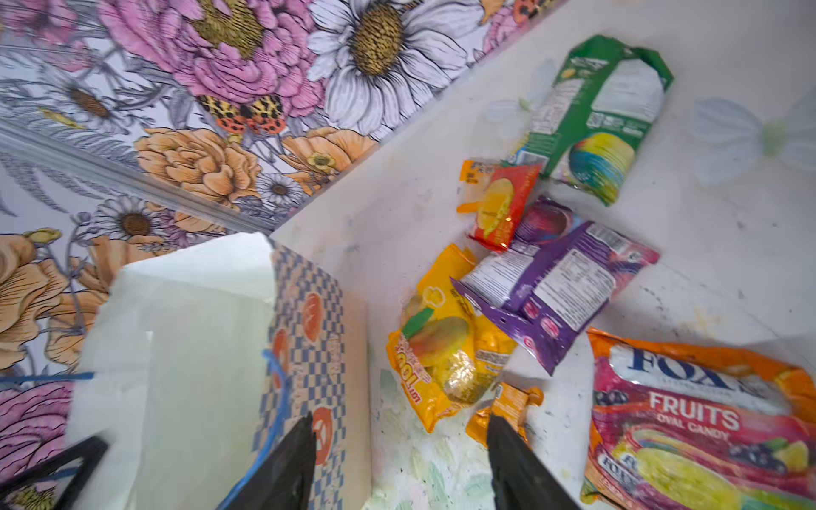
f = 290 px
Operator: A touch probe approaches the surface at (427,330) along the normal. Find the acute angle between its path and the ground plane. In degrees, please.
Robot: 89
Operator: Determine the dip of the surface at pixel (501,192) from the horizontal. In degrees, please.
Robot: 20
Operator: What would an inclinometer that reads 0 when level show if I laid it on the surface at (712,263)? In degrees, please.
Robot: 0
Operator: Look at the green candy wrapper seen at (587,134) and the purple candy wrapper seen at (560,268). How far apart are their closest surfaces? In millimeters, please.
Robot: 19
